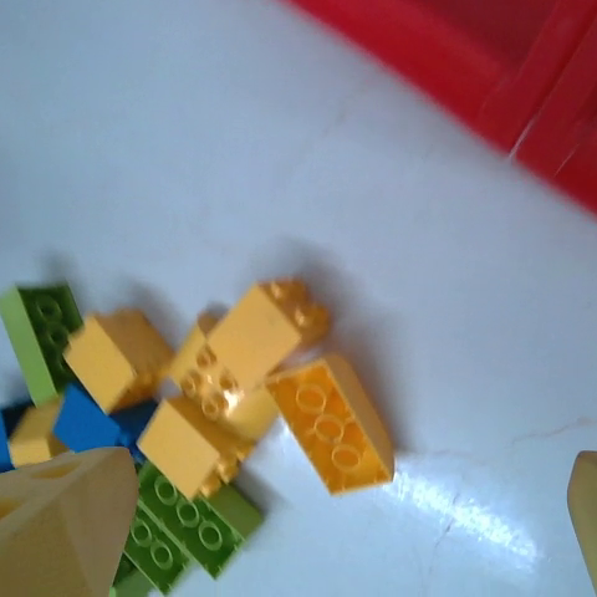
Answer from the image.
Which side should I shove the red tray @ column 488, row 59 from, right or left, so it slides out of the frame across the more distant side edge?
Answer: right
If the picture stays fixed, which way must the frame move to put the red tray @ column 488, row 59 in the centre, right or left?
Answer: right
